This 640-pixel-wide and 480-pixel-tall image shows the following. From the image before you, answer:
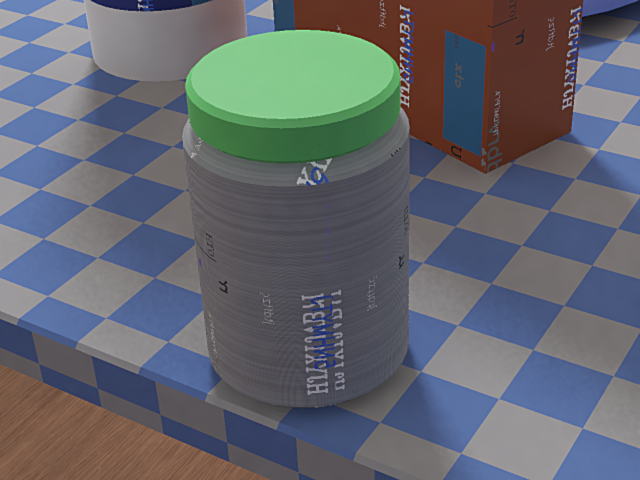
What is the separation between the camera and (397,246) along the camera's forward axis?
37.3cm

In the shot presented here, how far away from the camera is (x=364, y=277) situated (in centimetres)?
36.5

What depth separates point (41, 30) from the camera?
26.76 inches

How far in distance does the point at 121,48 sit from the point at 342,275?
29.7 centimetres

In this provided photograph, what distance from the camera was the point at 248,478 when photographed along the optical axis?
154.7 centimetres

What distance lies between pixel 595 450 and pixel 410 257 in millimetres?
125

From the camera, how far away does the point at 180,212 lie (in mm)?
505

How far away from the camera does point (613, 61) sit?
0.613 metres

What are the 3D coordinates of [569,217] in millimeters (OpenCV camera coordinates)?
(107, -10, 489)

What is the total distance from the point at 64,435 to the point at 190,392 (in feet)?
4.214

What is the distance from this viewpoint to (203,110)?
34.3 cm

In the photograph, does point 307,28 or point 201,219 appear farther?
point 307,28

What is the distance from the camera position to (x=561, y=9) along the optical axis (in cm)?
50.5

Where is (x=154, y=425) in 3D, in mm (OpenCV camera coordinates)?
(-62, 69, 429)

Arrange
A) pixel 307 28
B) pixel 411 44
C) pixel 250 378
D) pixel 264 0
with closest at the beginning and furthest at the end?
pixel 250 378, pixel 411 44, pixel 307 28, pixel 264 0

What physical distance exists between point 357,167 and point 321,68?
0.122ft

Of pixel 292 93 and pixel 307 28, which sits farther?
pixel 307 28
